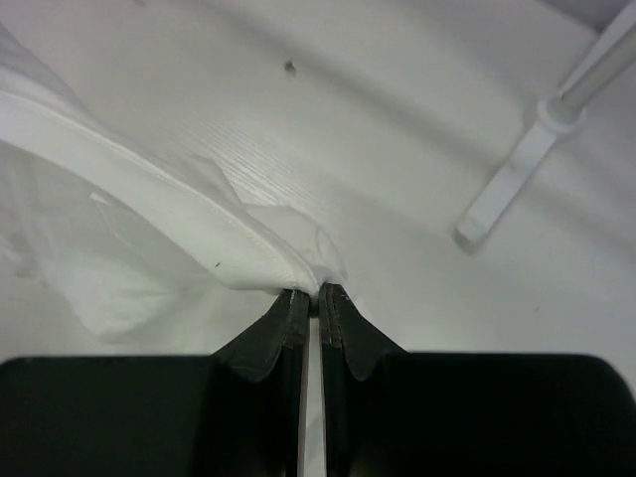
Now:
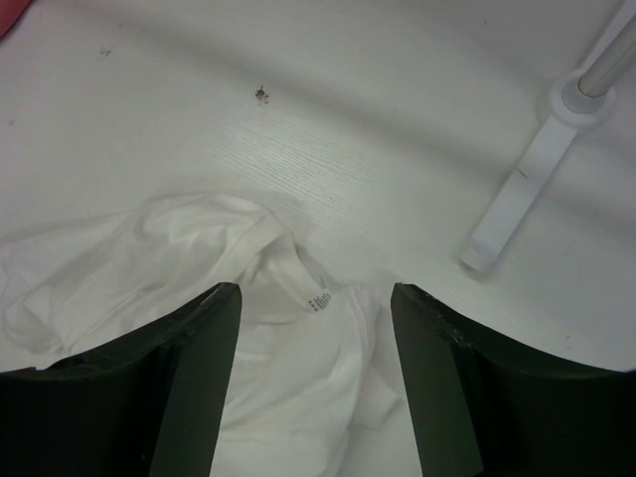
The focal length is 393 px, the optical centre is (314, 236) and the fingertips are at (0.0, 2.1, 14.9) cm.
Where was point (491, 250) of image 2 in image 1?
[483, 226]
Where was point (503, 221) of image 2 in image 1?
[494, 202]
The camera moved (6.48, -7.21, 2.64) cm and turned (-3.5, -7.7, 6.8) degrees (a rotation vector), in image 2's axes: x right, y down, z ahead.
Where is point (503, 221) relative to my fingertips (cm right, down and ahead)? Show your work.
Match in image 1: (494, 202)
Lens distortion: small
Without the rotation = (494, 202) rotated by (3.5, 7.7, -6.8) degrees = (557, 148)
Disparity in y = 148 − 221 = -73 px
Pixels from centre = 148 − 236 = -88 px
Depth = (focal length × move down − pixels from centre × move ahead) / disparity = (393 × (-7.21) − (-88) × 2.64) / (-73) = (-2833.53 − (-232.32)) / (-73) = -2601.21 / (-73) = 35.6 cm
Right of the camera ≈ 17.3 cm
Down from the camera ≈ -1.5 cm
From the fingertips = (right, down, depth) − fingertips = (17.3, -1.5, 35.6) − (0.0, 2.1, 14.9) = (17.3, -3.6, 20.7) cm
Is that point where the fingertips would close? no
